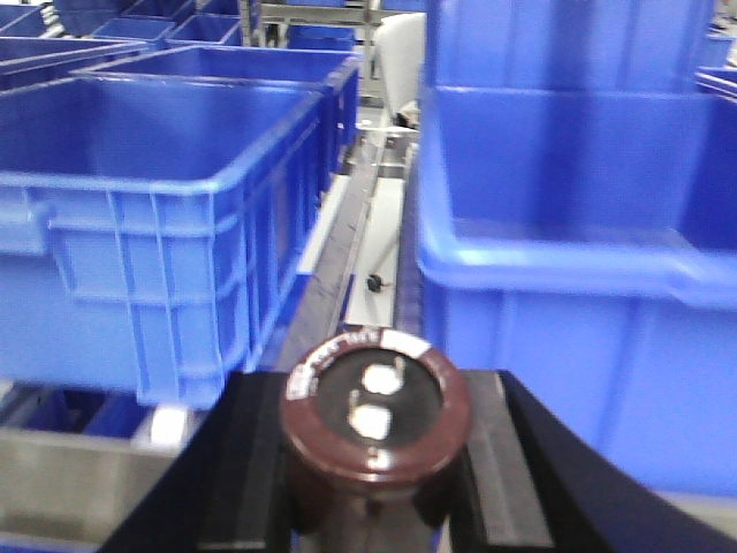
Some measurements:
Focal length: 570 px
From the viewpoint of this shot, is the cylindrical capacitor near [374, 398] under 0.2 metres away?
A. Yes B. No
A
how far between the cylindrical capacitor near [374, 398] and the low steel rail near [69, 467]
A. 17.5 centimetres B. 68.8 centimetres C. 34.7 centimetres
C
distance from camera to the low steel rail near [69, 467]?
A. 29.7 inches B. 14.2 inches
B
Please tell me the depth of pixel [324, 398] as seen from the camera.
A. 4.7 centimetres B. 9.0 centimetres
B
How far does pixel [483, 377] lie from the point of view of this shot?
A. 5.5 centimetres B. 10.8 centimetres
B
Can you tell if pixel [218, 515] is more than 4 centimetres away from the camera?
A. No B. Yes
B
